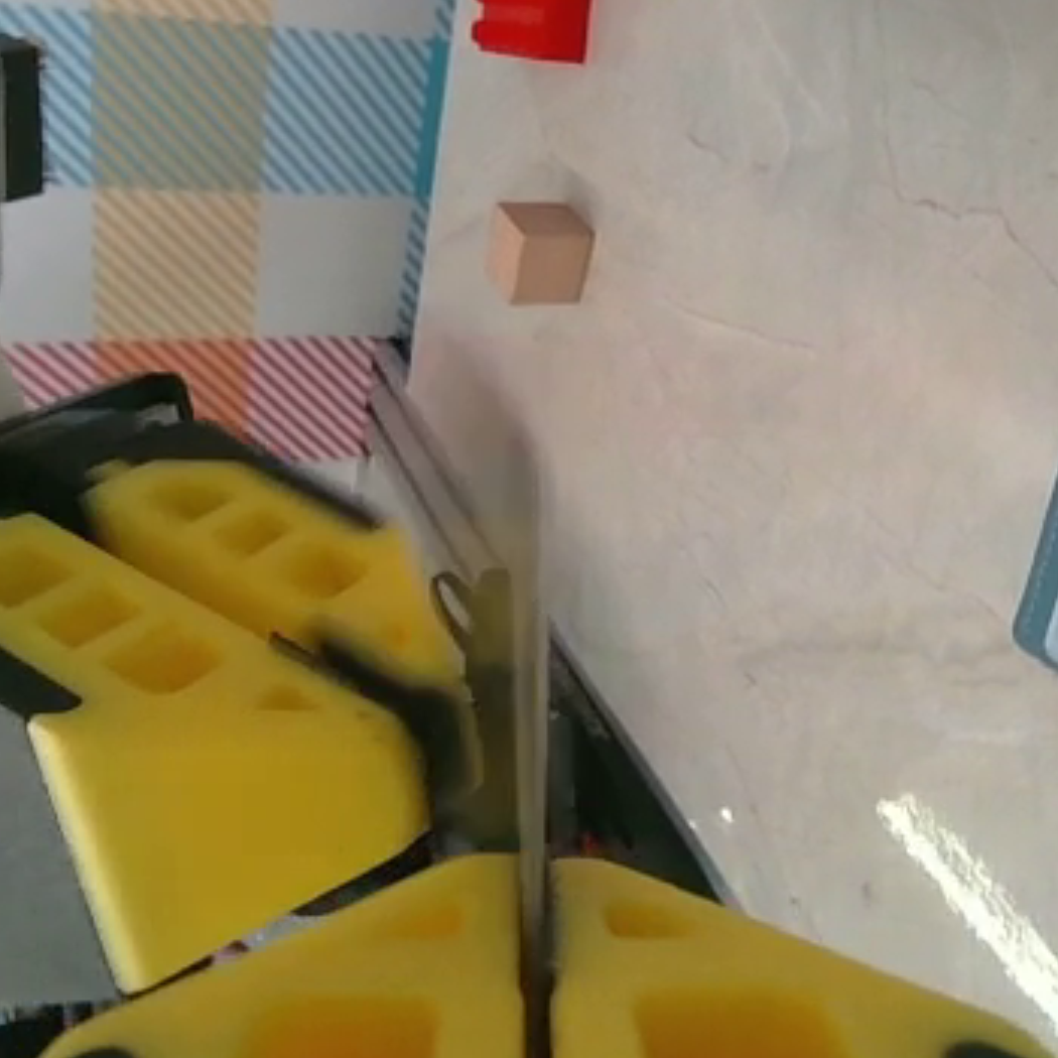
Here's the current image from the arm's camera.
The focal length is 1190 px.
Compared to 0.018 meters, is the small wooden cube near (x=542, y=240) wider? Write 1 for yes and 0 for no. 1
